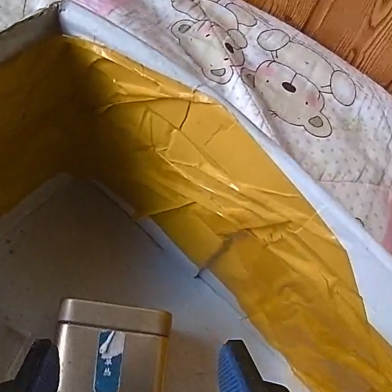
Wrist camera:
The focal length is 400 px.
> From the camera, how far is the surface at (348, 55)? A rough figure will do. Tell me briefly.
Close to 0.32 m.
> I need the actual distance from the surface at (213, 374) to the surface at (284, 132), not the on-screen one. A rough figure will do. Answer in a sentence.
That's roughly 0.17 m.
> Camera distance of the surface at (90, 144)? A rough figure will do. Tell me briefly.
Looks like 0.18 m.
